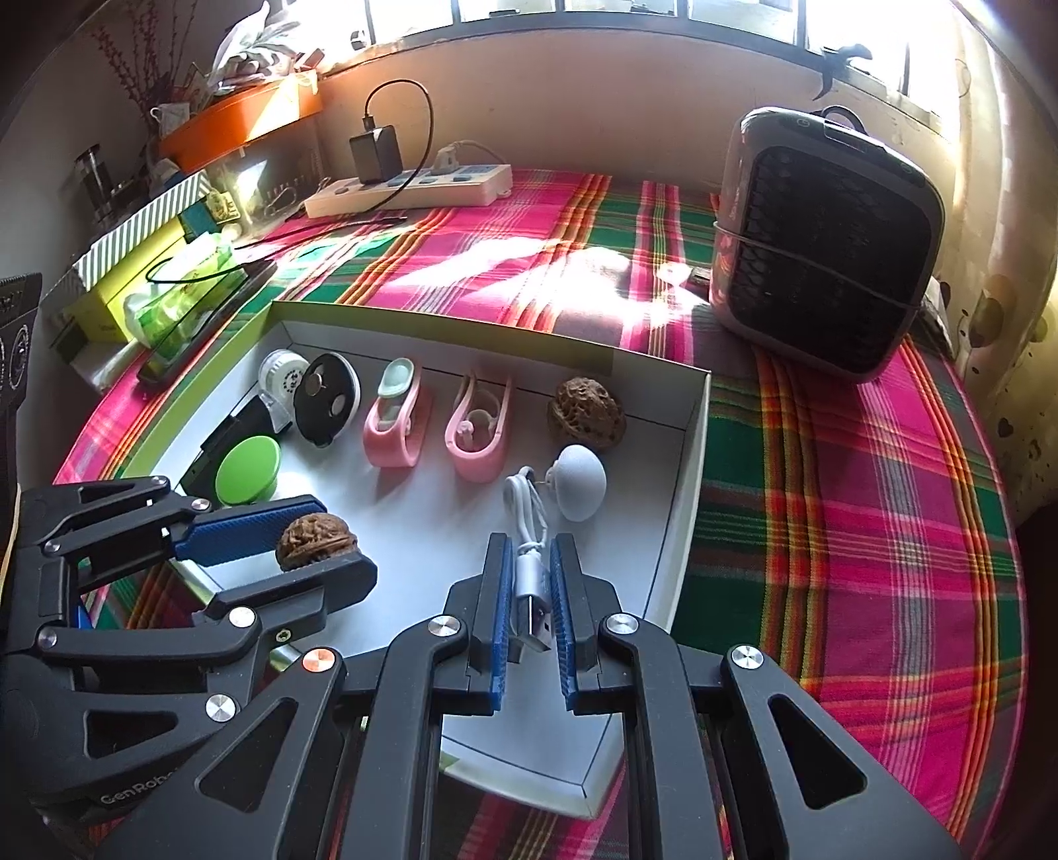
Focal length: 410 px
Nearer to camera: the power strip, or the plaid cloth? plaid cloth
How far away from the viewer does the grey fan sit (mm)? 129
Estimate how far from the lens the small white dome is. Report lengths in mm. 132
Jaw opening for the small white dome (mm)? 22
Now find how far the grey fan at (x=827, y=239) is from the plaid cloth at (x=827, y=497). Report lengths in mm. 117
